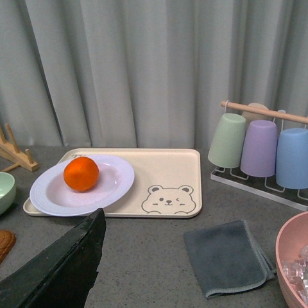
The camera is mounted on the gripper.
The distance from the fingertips to the grey cloth located at (x=229, y=256) is 365 mm.
